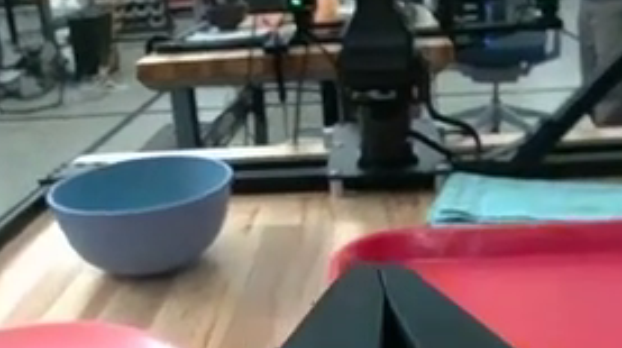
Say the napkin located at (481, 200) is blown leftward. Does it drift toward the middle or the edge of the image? the middle
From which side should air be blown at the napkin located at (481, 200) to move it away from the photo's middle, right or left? left
